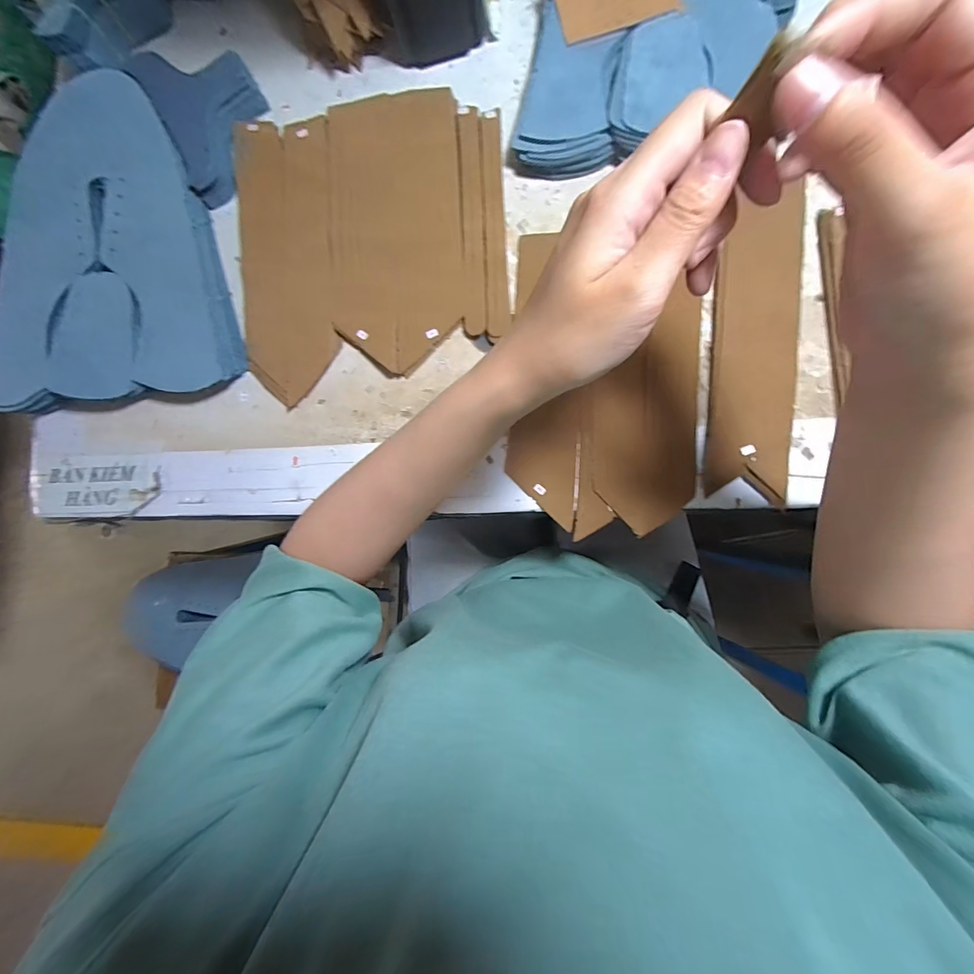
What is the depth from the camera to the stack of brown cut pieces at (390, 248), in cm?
36.5
